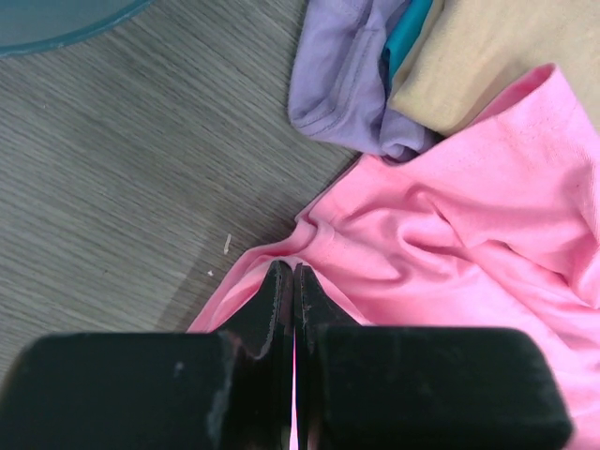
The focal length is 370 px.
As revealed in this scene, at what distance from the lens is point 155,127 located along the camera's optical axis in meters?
0.17

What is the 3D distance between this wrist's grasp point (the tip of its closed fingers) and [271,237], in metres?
0.05

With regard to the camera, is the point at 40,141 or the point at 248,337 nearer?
the point at 248,337

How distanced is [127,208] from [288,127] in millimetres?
88

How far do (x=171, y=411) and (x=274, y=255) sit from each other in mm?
160

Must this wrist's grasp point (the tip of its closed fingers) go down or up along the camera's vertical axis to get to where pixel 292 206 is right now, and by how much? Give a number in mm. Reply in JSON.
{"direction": "up", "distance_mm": 29}

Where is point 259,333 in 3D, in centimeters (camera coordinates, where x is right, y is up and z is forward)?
(-0.9, -2.2, 7.8)

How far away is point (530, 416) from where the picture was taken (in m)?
0.03

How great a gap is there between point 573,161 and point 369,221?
9.6 cm

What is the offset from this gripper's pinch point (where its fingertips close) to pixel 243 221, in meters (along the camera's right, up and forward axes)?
(-0.027, 0.021, 0.043)

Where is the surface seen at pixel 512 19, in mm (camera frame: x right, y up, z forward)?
(90, 89, 155)

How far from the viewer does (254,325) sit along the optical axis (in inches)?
3.27

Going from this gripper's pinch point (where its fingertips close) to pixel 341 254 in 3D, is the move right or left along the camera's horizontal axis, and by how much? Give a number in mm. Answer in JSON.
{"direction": "right", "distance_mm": 24}

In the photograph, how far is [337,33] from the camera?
7.08 inches

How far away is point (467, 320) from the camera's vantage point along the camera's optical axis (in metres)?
0.24

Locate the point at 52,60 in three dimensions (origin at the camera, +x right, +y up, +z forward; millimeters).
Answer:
(-103, 69, 151)

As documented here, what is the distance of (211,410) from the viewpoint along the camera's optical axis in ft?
0.10

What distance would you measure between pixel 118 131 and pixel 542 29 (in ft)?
0.63

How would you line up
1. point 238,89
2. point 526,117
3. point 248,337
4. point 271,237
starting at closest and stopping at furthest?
point 248,337
point 526,117
point 238,89
point 271,237

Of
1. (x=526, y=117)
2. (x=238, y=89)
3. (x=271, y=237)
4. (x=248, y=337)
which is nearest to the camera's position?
(x=248, y=337)

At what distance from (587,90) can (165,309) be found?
0.23 metres

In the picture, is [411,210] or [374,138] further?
[411,210]

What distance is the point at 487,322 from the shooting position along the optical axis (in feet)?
0.80

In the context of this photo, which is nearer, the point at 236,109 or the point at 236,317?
the point at 236,317

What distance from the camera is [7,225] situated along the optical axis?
6.23 inches

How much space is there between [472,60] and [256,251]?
0.435ft

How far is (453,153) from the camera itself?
170 mm
